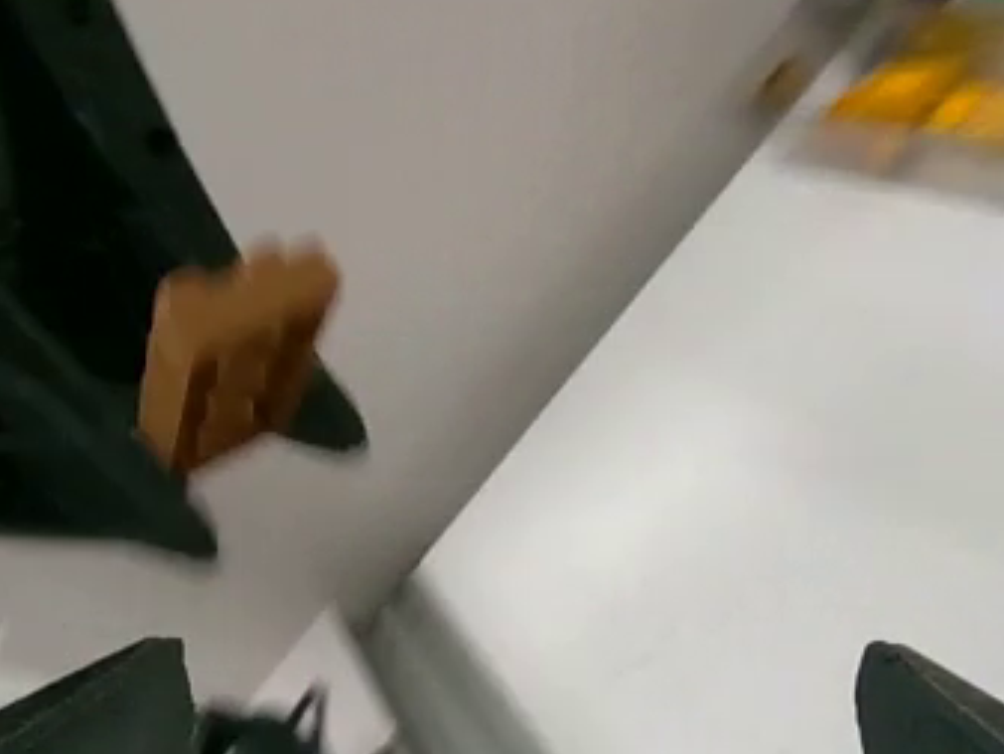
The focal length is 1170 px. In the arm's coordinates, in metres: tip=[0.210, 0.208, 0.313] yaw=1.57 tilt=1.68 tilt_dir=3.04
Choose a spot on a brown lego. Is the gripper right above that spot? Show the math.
Brown lego: pixel (230, 335)
Going straight down, the gripper lands: below the image
Gap right in the image ~ -0.031 m
Gap up in the image ~ 0.065 m
Image right, in the arm's axes = (cos(yaw), sin(yaw)) = (cos(1.57), sin(1.57)) = (0.001, 1.000)
Image up, in the arm's axes = (-sin(yaw), cos(yaw)) = (-1.000, 0.001)
Move = gap right * image right + gap up * image up = -0.031 * (0.001, 1.000) + 0.065 * (-1.000, 0.001) = (-0.065, -0.031) m
Target = tip + move = (0.210, 0.208) + (-0.065, -0.031) = (0.145, 0.177) m
Distance to move = sqrt((-0.065)**2 + (-0.031)**2) = 0.072 m
Lined up (within 0.02 m)? 0.072 >= 0.02, so no
